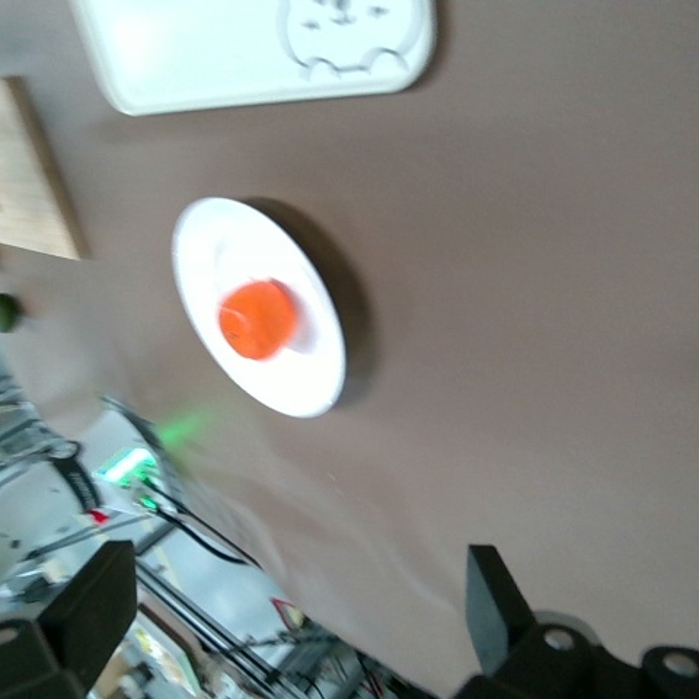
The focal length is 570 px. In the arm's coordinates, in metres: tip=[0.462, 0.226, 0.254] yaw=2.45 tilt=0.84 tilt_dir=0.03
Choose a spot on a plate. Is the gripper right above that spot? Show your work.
Plate: pixel (227, 246)
Going straight down, the gripper lands at: (605, 252)
Gap right in the image ≈ -0.325 m
Gap up in the image ≈ -0.089 m
Image right, in the arm's axes = (cos(yaw), sin(yaw)) = (cos(2.45), sin(2.45)) = (-0.770, 0.638)
Image up, in the arm's axes = (-sin(yaw), cos(yaw)) = (-0.638, -0.770)
Move = gap right × image right + gap up × image up = -0.325 × (-0.770, 0.638) + (-0.089) × (-0.638, -0.770) = (0.307, -0.139) m
New position = tip + move = (0.462, 0.226) + (0.307, -0.139) = (0.769, 0.087) m
Distance to move = √(0.307² + (-0.139)²) = 0.337 m
Lined up (within 0.02 m)? 0.337 ≥ 0.02, so no
